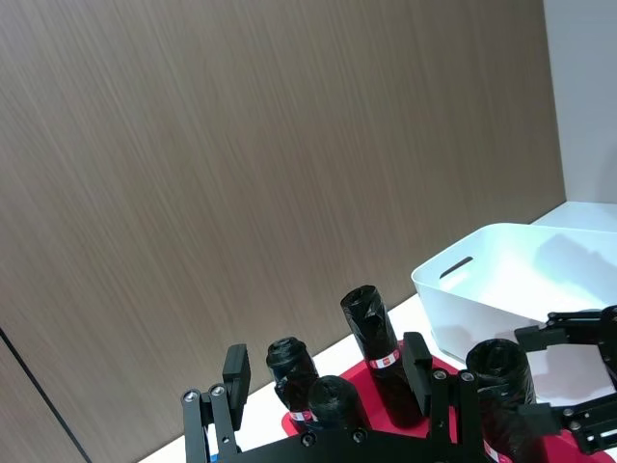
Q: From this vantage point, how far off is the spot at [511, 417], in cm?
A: 24.8 centimetres.
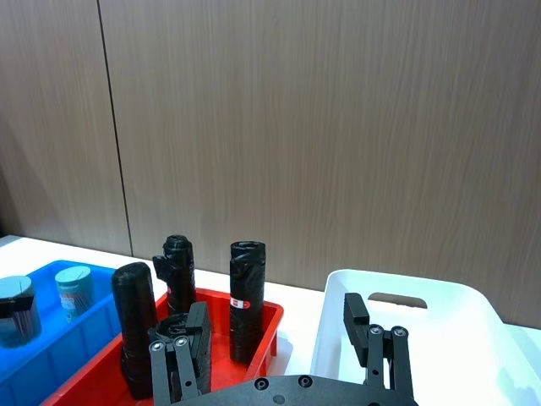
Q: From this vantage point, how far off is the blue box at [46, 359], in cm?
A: 38.4 centimetres.
